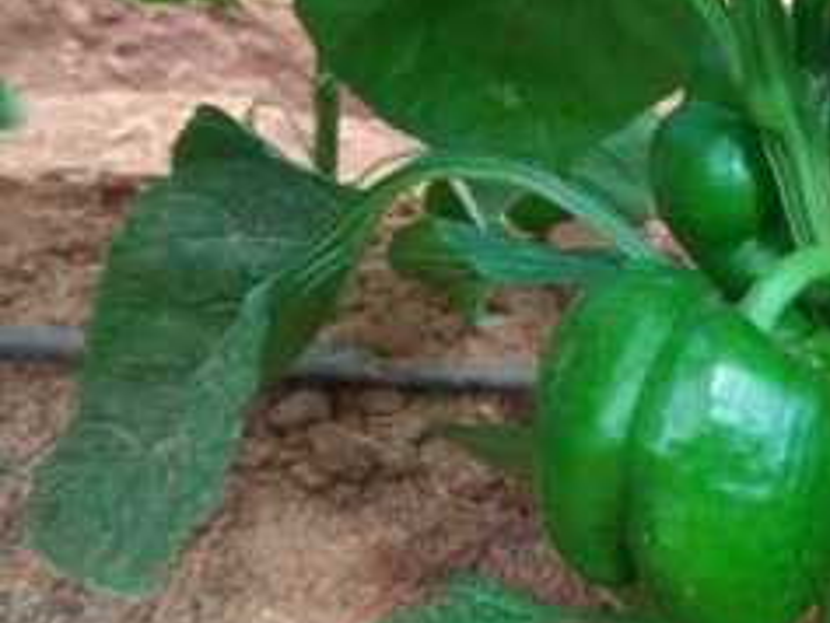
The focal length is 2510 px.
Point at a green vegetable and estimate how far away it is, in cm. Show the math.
Position in the image: (702, 456)
Edge pixels: (586, 295), (807, 607)
Span in pixels = √((807 - 586)² + (607 - 295)²) = 382 px
Real span ≈ 8.4 cm
Distance = focal length × real span / span in pixels = 2510 × 8.4 / 382 = 55.2 cm
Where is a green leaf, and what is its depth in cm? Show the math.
Position in the image: (187, 351)
Edge pixels: (82, 579), (274, 155)
Span in pixels = √((274 - 82)² + (579 - 155)²) = 465 px
Real span ≈ 12.4 cm
Distance = focal length × real span / span in pixels = 2510 × 12.4 / 465 = 66.9 cm
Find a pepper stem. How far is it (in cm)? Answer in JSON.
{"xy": [803, 281], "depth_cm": 56.1}
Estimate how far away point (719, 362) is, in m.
0.539
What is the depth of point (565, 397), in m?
0.565
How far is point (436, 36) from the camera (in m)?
0.707
